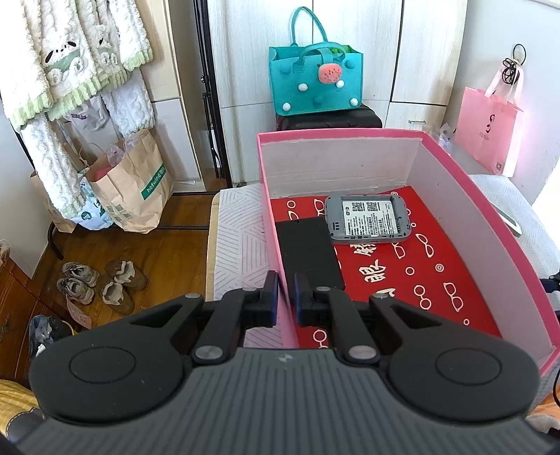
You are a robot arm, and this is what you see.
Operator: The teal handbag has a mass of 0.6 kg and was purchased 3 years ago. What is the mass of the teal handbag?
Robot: The mass of the teal handbag is 0.6 kg.
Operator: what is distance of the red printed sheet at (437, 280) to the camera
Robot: Looks like 23.0 cm.
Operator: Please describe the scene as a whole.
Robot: A dark gripper is in the foreground, at the near edge of an open box with a red patterned interior holding a black slab and a grey plastic item. Behind the box are a teal handbag, a pink bag and pale cabinet doors. To the left, fabric hangs above paper bags and shoes on a wooden floor.
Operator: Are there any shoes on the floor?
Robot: Yes, there are.
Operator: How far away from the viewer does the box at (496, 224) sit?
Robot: 18.6 cm, roughly.
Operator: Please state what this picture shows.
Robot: The picture shows a gripper positioned at the edge of an open pink-rimmed box that contains a black slab and a grey plastic item on a red patterned base.
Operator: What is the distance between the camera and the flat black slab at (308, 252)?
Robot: I'd say 25.7 cm.
